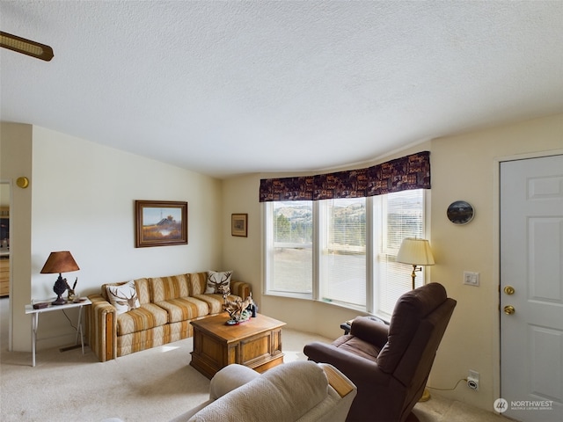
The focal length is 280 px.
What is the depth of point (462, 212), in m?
2.45
